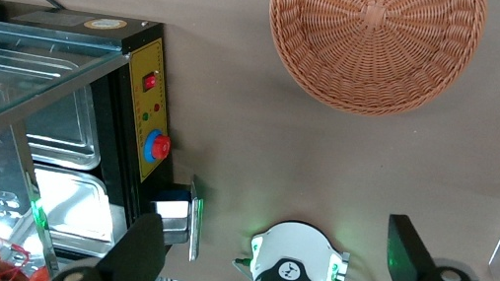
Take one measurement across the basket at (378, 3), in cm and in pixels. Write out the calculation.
Real span ≈ 29.0 cm
Edge pixels: (270, 7), (485, 7)
Apparent span = 485 - 270 = 215 px
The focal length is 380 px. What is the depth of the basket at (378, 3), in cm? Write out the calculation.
Depth = focal length · real span / apparent span = 380 · 29.0 / 215 = 51.3 cm
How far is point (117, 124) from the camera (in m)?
0.571
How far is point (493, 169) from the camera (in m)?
0.645
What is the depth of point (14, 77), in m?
0.434
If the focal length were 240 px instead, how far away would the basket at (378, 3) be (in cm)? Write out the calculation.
Depth = focal length · real span / apparent span = 240 · 29.0 / 215 = 32.4 cm
